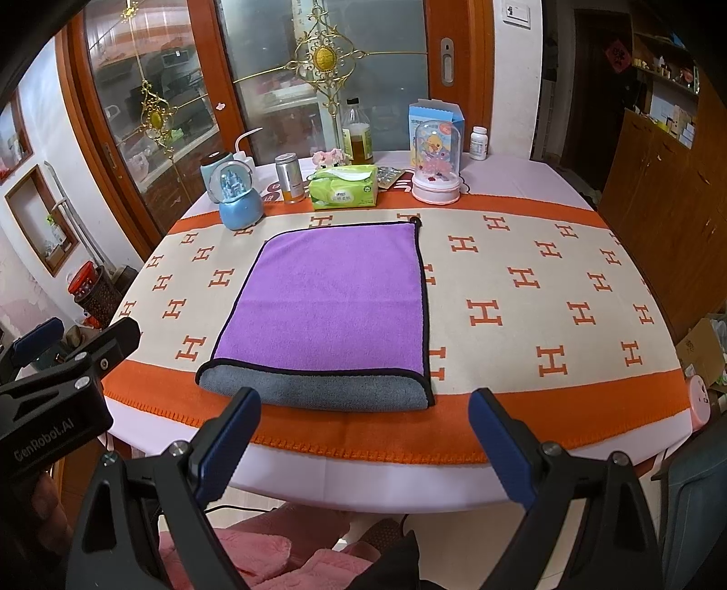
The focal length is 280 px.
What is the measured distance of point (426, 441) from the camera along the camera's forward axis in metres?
0.269

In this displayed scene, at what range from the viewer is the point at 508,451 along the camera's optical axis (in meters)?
0.077

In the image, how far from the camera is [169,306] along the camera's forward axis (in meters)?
0.437

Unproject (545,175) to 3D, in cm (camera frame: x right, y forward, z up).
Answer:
(54.8, 63.8, 41.6)

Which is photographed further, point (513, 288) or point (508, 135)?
point (508, 135)

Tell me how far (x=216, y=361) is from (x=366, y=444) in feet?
0.722

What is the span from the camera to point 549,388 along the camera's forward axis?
282 millimetres

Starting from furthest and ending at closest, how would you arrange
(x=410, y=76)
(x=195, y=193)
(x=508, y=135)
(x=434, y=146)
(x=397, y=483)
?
(x=195, y=193)
(x=508, y=135)
(x=410, y=76)
(x=434, y=146)
(x=397, y=483)

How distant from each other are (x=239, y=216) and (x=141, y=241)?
1075 millimetres

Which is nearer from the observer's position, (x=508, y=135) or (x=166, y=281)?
(x=166, y=281)

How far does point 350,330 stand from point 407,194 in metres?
0.369

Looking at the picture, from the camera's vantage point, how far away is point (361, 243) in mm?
467

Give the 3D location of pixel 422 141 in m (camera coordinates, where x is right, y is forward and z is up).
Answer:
(0.112, 0.453, 0.328)

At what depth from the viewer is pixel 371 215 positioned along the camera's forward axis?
52.7cm

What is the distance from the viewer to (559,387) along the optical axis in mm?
279

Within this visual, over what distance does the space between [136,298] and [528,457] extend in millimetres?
697

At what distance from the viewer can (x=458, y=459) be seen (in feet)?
0.825
